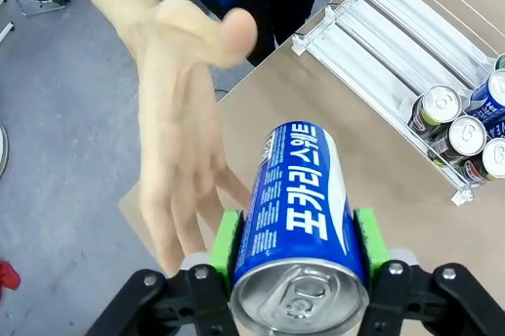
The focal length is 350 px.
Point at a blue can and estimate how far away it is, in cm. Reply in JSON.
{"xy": [499, 95], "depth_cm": 39.8}
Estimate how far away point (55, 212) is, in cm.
149.7
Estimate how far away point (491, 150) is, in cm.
39.9
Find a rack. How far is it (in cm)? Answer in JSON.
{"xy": [387, 42], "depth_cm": 57.6}
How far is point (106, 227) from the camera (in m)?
1.461
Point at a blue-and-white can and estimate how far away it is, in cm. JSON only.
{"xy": [300, 275], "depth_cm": 10.3}
